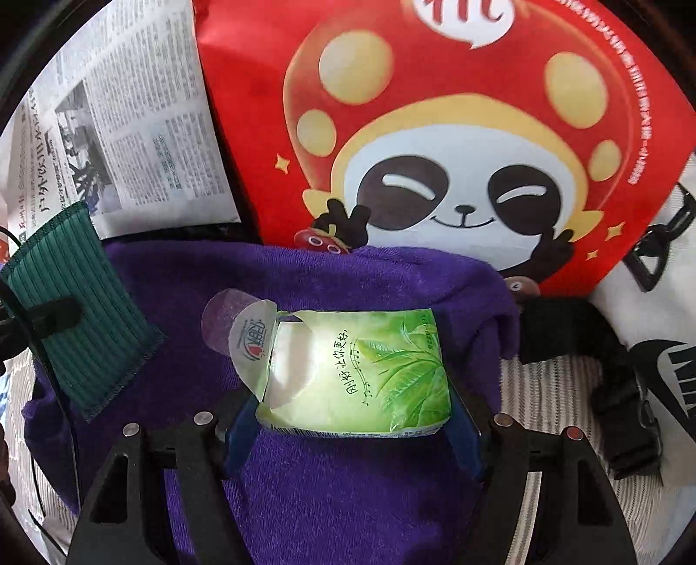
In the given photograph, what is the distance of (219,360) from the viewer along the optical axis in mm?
136

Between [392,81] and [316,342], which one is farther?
[316,342]

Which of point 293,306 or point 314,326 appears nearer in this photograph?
point 314,326

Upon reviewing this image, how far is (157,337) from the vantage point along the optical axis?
0.14 meters

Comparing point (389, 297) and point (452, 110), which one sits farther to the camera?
point (389, 297)

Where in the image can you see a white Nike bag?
(652,326)

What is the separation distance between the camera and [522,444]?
5.8cm

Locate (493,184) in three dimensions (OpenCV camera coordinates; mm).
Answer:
(56, -45, 91)

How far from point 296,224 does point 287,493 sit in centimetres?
13.9

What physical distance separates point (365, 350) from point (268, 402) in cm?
4.2

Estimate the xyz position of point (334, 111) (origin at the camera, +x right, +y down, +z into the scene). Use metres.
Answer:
(-0.007, -0.069, 0.083)

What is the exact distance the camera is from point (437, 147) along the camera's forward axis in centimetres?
8.5

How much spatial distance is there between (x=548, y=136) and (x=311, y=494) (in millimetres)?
184

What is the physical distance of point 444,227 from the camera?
4.50 inches

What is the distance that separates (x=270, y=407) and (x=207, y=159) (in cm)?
11.7

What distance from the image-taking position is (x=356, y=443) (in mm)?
116

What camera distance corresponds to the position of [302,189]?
0.379 feet

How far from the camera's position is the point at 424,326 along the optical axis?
108 millimetres

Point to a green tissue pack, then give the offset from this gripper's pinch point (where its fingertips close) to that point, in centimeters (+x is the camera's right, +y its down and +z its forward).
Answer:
(356, 374), offset (0.0, -0.8, -3.5)

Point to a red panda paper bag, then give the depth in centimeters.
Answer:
(435, 131), 8.0 centimeters
